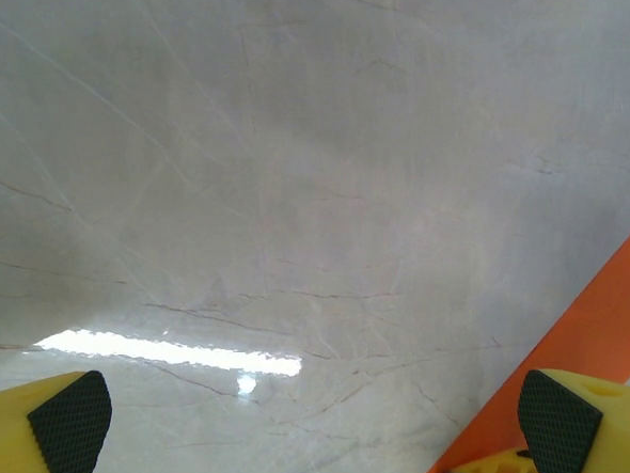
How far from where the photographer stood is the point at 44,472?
0.238 ft

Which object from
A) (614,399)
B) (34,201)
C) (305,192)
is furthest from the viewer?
(305,192)

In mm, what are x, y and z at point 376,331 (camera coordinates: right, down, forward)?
(23, 35, 157)

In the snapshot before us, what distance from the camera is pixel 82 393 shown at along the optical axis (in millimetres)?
84

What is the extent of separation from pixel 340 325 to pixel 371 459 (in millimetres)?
73

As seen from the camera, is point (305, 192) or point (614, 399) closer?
point (614, 399)

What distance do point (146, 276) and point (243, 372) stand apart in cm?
4.7

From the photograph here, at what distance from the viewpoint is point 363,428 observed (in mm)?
171

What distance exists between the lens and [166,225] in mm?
112

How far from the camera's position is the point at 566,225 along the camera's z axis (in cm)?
18.8

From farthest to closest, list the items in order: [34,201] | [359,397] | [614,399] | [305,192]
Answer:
[359,397], [305,192], [34,201], [614,399]

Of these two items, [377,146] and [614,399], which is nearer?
[614,399]

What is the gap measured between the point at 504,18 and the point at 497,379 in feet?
0.513

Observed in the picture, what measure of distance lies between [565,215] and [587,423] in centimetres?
13.5

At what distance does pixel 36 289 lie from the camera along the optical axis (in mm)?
103

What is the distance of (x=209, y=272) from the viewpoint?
4.79 inches

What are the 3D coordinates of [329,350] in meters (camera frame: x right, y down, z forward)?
(0.005, 0.041, 0.150)

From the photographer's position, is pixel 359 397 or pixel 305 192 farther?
pixel 359 397

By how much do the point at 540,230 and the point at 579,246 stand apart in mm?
32

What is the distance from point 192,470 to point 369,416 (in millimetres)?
70

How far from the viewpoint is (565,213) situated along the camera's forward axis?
0.605ft

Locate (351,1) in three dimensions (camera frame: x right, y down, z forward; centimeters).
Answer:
(1.0, -6.5, 11.5)

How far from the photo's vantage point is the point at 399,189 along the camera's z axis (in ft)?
0.465
